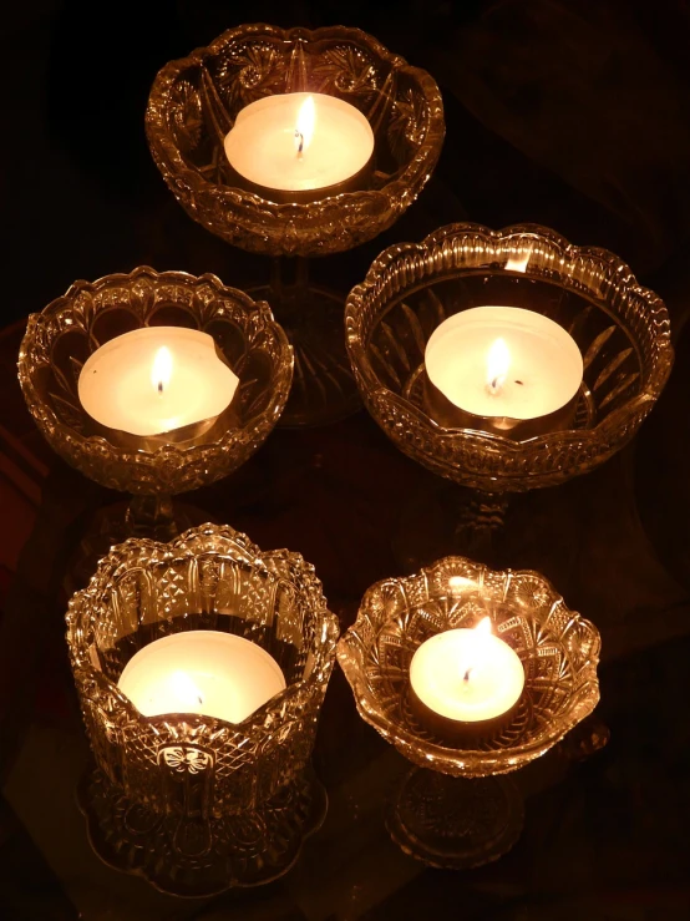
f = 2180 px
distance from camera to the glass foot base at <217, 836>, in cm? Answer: 74.7
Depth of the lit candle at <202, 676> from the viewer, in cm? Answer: 76.5
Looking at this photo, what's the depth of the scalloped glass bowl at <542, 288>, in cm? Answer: 85.8
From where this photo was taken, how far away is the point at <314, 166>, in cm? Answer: 89.9
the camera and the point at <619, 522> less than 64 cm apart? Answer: no
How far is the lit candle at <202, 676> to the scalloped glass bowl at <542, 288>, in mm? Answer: 213
